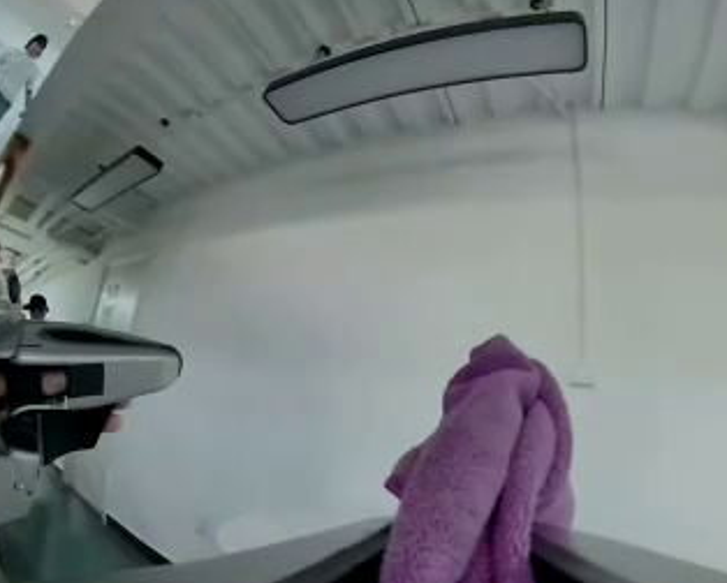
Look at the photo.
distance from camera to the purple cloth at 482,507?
The camera is separated from the purple cloth at 482,507 by 0.07 meters.
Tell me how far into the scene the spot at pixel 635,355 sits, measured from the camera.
Relative to the camera, the spot at pixel 635,355 sits at a depth of 0.86 meters.
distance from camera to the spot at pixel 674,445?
The spot at pixel 674,445 appears at a camera distance of 0.69 meters.
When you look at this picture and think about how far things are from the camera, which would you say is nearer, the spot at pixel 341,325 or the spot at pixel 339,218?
Comparing the spot at pixel 341,325 with the spot at pixel 339,218, the nearer to the camera is the spot at pixel 341,325.
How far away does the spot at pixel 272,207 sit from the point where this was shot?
Looking through the camera, the spot at pixel 272,207 is about 2.05 meters away.
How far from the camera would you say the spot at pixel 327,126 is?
The spot at pixel 327,126 sits 1.88 meters from the camera.
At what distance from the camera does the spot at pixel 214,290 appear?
The spot at pixel 214,290 appears at a camera distance of 2.04 meters.
